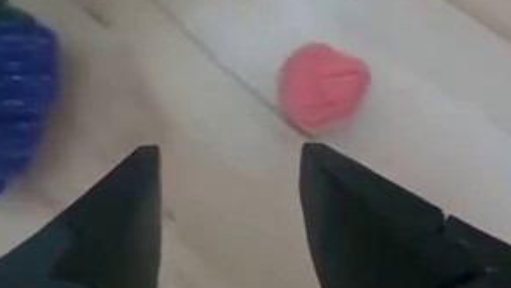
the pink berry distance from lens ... 16.6 cm
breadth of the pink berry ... 2.7 cm
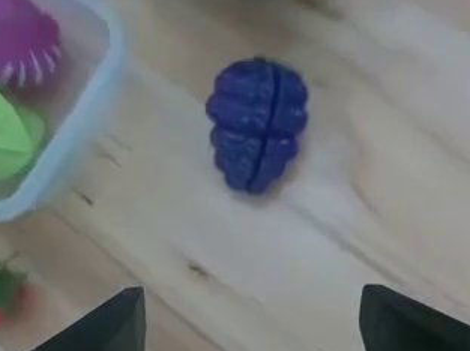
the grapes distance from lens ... 21.8 cm
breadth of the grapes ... 4.3 cm
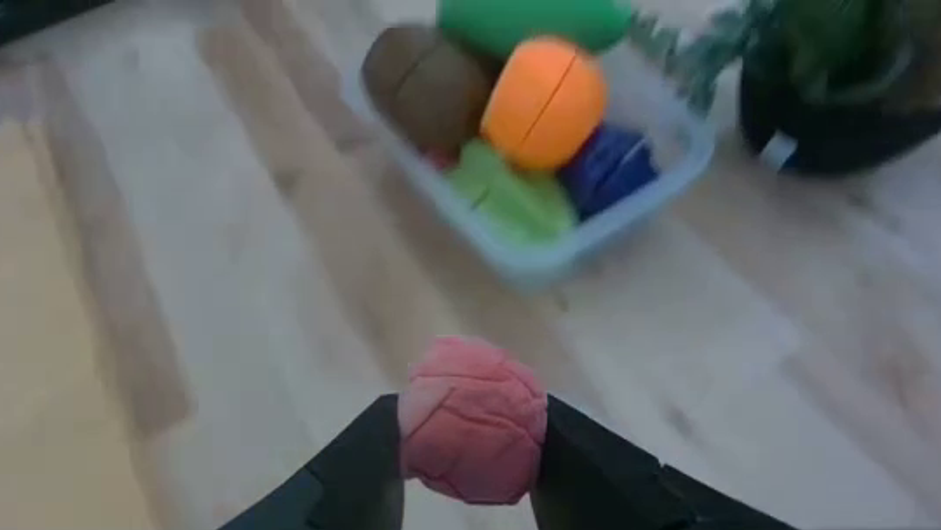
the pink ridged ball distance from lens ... 9.0 cm
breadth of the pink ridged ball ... 2.4 cm
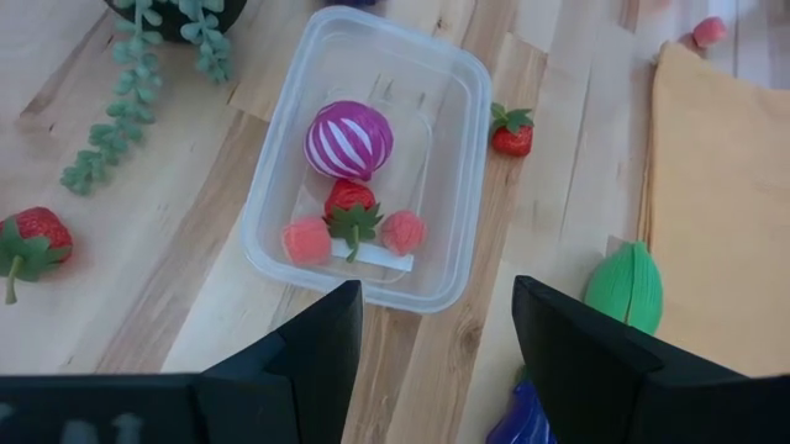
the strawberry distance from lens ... 23.3 cm
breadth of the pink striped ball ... 4.8 cm
